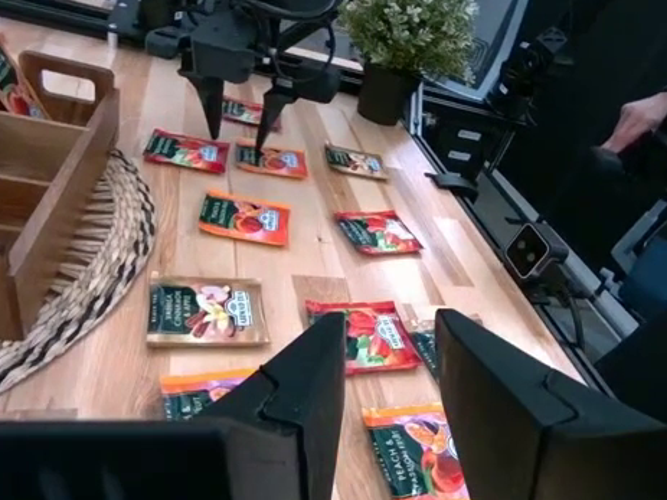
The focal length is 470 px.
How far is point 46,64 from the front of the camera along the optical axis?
1.264 feet

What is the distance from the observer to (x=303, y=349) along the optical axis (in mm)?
84

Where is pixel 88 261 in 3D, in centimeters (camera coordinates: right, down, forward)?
(-16.4, 0.8, 31.8)

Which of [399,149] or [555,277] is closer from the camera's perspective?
[555,277]

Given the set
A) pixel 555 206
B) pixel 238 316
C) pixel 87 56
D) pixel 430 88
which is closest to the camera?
pixel 238 316

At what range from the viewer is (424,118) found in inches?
31.25

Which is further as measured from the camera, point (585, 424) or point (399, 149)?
point (399, 149)

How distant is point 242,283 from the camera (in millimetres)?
347

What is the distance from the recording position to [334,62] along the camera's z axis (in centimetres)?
77.8

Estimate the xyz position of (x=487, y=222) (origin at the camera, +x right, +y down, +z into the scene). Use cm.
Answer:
(18.0, -3.2, 53.9)

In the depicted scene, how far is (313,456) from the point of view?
0.067 meters

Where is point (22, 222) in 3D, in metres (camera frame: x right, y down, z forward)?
(-0.199, -0.018, 0.305)

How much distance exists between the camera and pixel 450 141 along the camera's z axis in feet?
2.734

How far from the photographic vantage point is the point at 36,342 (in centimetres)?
26.2

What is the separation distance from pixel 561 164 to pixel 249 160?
219.9 centimetres

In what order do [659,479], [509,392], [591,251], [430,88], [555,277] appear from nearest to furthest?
[659,479] < [509,392] < [555,277] < [430,88] < [591,251]

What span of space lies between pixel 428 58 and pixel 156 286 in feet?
1.464

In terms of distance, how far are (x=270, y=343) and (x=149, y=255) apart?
11.1cm

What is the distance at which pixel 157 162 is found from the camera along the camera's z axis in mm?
441

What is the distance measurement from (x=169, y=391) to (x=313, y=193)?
264 mm

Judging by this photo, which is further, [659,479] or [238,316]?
[238,316]

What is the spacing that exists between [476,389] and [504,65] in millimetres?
870

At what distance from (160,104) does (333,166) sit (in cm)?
20.7
